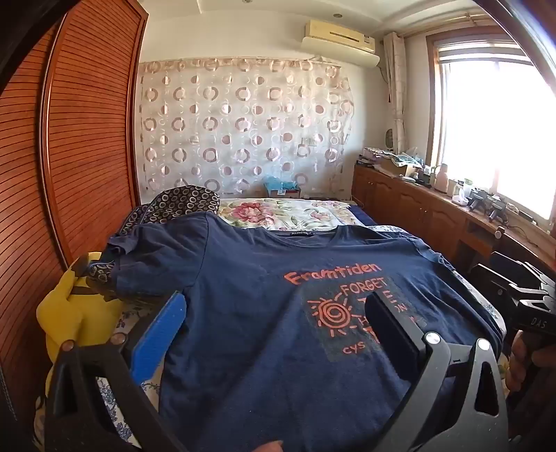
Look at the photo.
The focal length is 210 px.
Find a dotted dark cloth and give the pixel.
(181, 203)
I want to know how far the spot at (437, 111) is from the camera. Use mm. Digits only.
1335
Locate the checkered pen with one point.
can't see any checkered pen
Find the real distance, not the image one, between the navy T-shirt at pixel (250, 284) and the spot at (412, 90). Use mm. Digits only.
2445
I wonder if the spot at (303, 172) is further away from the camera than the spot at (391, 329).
yes
